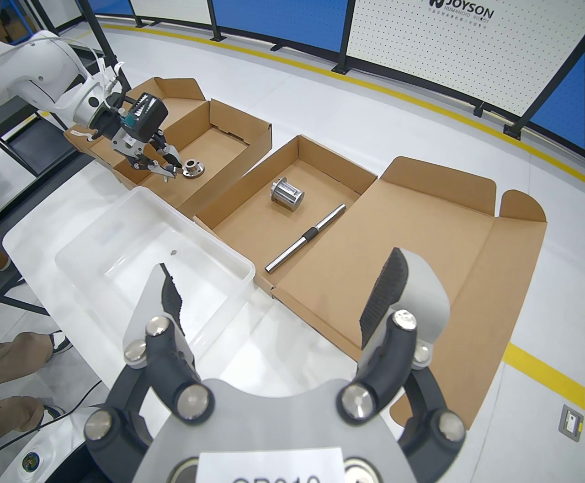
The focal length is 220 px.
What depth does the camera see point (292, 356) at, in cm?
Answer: 36 cm
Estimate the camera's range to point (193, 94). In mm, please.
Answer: 588 mm
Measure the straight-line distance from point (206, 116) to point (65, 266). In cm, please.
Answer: 47 cm
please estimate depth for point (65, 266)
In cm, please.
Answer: 37 cm
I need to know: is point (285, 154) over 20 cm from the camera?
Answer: yes
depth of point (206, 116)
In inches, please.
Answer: 23 in
